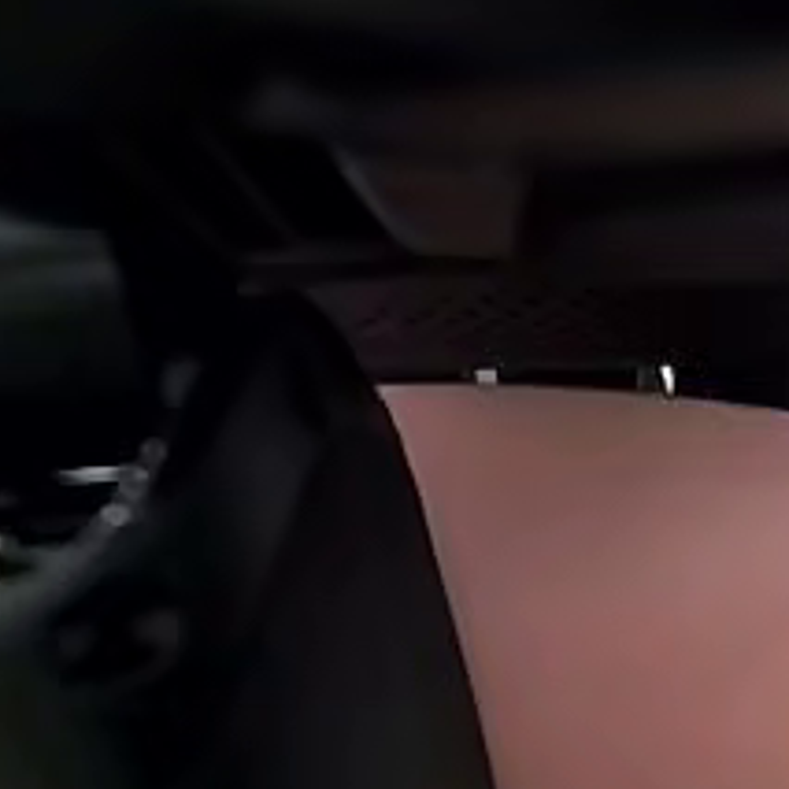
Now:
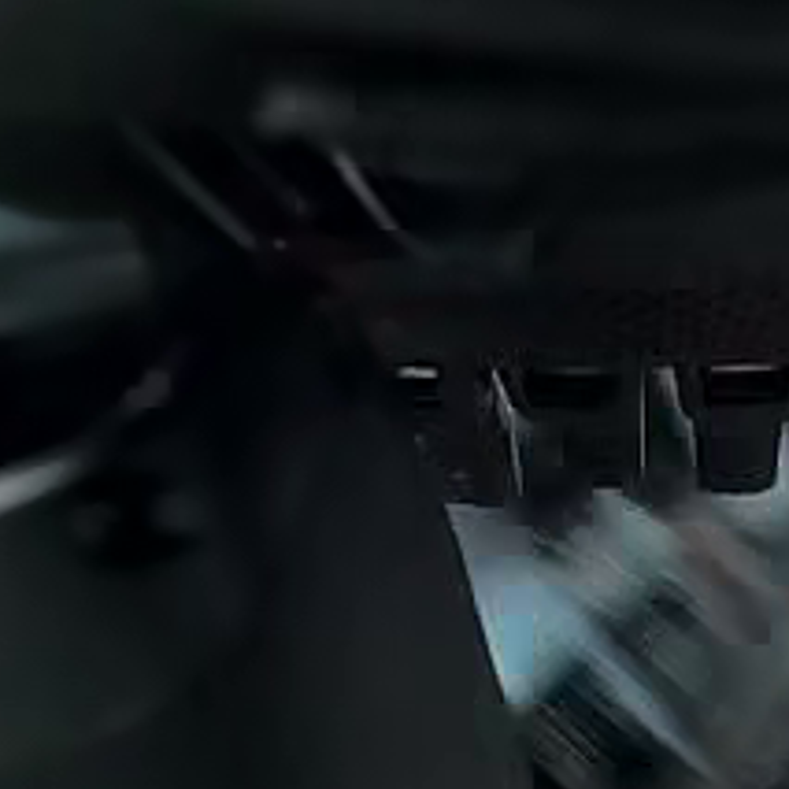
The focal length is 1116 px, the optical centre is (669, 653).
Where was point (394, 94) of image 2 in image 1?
on the gripper
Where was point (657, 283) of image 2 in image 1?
on the gripper
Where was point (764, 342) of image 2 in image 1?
on the gripper
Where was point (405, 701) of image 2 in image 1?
on the gripper
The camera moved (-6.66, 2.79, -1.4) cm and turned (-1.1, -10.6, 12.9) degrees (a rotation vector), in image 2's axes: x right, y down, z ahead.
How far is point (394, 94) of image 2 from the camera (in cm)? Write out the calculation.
Same point in image 1: it moves with the camera, so can't triangulate
Depth by eye ≈ 4.7 cm
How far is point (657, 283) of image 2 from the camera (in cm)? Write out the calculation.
Same point in image 1: it moves with the camera, so can't triangulate
Depth by eye ≈ 6.2 cm
